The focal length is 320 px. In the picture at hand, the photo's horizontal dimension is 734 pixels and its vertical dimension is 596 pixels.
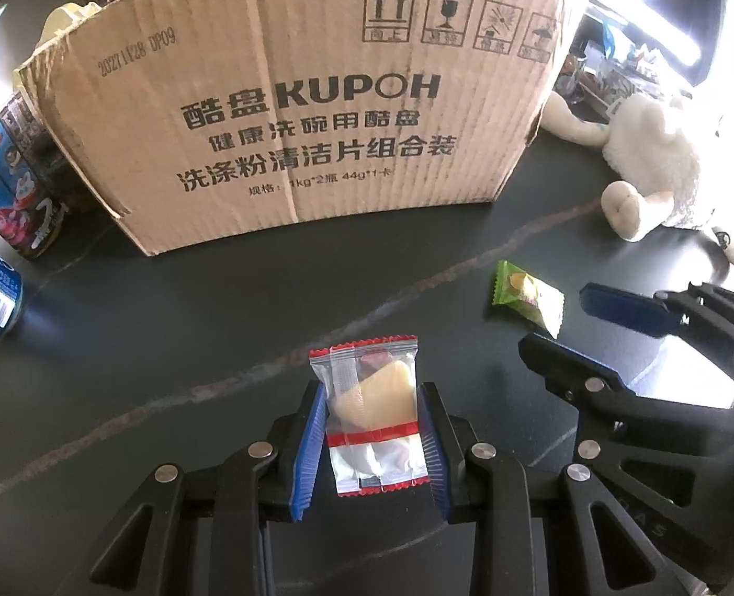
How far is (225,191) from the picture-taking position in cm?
14.5

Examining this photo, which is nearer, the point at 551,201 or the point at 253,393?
the point at 253,393

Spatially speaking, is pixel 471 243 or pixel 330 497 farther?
pixel 471 243

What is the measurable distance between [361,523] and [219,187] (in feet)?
0.56

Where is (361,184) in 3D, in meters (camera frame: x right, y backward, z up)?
(-0.003, -0.163, 0.060)

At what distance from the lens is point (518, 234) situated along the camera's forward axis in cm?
19.0

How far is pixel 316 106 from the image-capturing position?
112 mm

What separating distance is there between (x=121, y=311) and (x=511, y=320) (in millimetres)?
234

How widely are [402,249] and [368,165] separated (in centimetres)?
5.3

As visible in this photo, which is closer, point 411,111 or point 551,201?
point 411,111

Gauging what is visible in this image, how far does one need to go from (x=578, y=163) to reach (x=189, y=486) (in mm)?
347

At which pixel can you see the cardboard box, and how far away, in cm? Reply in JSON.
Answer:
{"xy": [297, 106], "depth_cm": 11.0}

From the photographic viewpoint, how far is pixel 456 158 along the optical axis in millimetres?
154

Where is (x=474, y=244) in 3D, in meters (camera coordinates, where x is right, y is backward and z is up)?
(0.065, -0.184, 0.032)

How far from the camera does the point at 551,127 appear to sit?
242 millimetres

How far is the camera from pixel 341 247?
7.10 inches

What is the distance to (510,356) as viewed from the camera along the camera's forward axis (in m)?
0.15

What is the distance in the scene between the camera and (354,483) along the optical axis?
0.11 m
